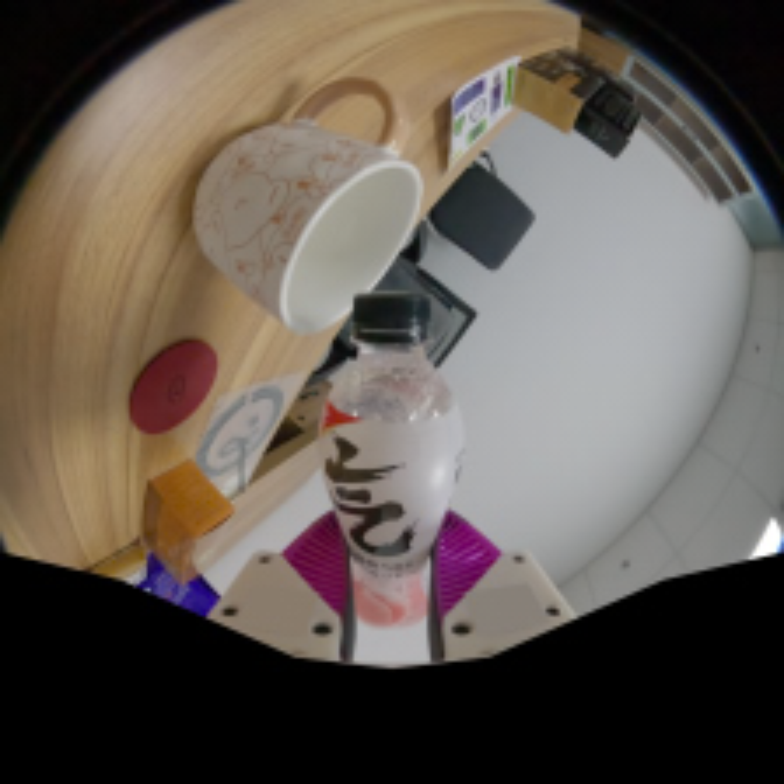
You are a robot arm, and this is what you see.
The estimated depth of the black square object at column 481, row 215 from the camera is 1078 mm.
